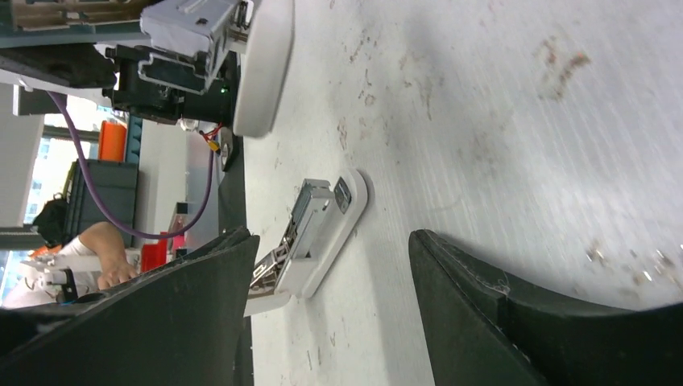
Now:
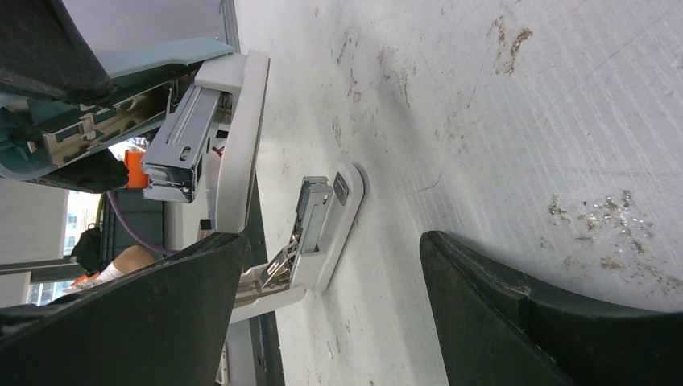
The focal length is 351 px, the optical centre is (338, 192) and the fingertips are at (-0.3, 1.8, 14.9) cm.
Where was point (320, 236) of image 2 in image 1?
[313, 242]
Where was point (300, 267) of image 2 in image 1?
[289, 272]
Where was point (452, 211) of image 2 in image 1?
[468, 237]
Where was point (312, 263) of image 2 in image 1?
[302, 269]
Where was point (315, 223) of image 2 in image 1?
[311, 229]
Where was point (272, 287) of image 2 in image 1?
[255, 289]
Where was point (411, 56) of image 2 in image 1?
[438, 65]
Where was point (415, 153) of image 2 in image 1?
[432, 169]
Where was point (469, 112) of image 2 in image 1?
[502, 135]
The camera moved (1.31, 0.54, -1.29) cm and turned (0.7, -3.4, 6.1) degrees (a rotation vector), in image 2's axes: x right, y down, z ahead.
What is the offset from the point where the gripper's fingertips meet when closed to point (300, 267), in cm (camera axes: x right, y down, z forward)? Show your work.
Match in image 1: (289, 272)
Lens distortion: small
Without the rotation = (289, 272) rotated by (-0.7, 3.4, -6.1) degrees = (319, 280)
Disparity in x = 319 - 300 = 19 px
Pixels from centre = 319 - 338 = -19 px
Depth = (focal length * move right - pixels from centre * move ahead) / disparity = (351 * 1.31 - (-19) * (-1.29)) / 19 = (459.81 - 24.51) / 19 = 435.3 / 19 = 22.9 cm
Right of the camera = (x - centre x) * depth / focal length = (300 - 338) * 22.9 / 351 = -2.5 cm
Down from the camera = (y - centre y) * depth / focal length = (267 - 192) * 22.9 / 351 = 4.9 cm
From the fingertips = (right, down, depth) - fingertips = (-2.5, 4.9, 22.9) - (-0.3, 1.8, 14.9) = (-2.2, 3.1, 8.0) cm
Between the fingers? no
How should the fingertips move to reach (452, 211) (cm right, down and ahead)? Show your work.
Match in image 1: (468, 237)
Lens distortion: small
Without the rotation = (468, 237) rotated by (-0.7, 3.4, -6.1) degrees = (497, 227)
Disparity in x = 497 - 452 = 45 px
Pixels from centre = 497 - 338 = 159 px
Depth = (focal length * move right - pixels from centre * move ahead) / disparity = (351 * 1.31 - 159 * (-1.29)) / 45 = (459.81 - (-205.11)) / 45 = 664.92 / 45 = 14.8 cm
Right of the camera = (x - centre x) * depth / focal length = (452 - 338) * 14.8 / 351 = 4.8 cm
Down from the camera = (y - centre y) * depth / focal length = (211 - 192) * 14.8 / 351 = 0.8 cm
From the fingertips = (right, down, depth) - fingertips = (4.8, 0.8, 14.8) - (-0.3, 1.8, 14.9) = (5.1, -1.0, -0.1) cm
Between the fingers? no
